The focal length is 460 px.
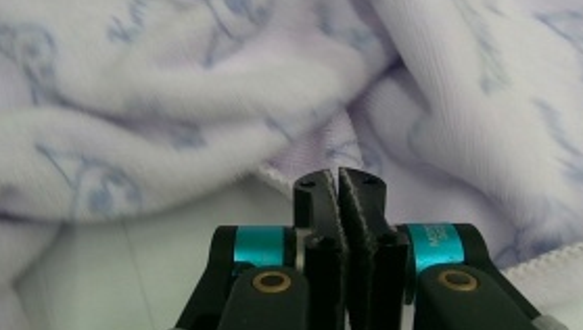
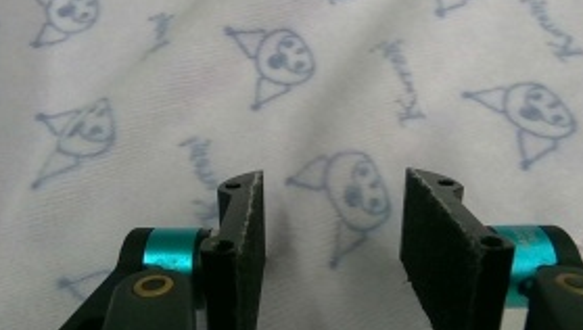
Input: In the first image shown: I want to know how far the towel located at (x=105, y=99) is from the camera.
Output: 144 millimeters
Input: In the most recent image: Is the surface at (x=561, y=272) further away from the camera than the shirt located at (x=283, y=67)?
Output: no
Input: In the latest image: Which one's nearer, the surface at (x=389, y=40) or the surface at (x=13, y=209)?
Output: the surface at (x=13, y=209)
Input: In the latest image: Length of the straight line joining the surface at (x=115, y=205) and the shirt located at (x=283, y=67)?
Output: 77 millimeters
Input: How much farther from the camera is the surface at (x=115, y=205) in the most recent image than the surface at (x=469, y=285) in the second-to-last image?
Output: 82 millimeters
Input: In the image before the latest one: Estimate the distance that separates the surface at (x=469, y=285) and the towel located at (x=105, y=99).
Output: 120 millimeters
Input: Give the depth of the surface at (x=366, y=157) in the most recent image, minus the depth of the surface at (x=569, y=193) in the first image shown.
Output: 27 millimeters
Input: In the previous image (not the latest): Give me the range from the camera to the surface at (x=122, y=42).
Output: 155 millimeters
